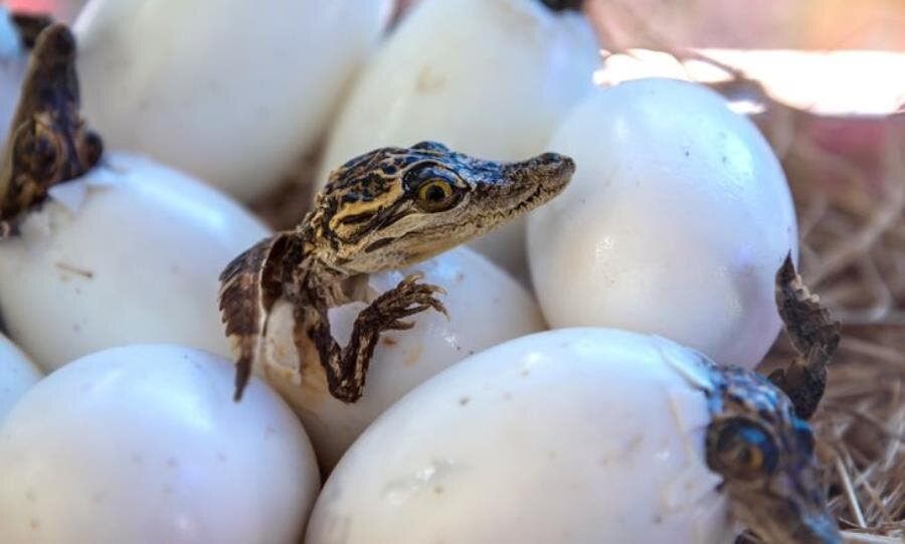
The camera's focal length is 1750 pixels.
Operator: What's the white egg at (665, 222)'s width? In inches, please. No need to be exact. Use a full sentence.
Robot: The white egg at (665, 222) has a width of 2 inches.
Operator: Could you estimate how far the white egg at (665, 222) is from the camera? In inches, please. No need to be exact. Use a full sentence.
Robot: The white egg at (665, 222) lies at roughly 12 inches from the camera.
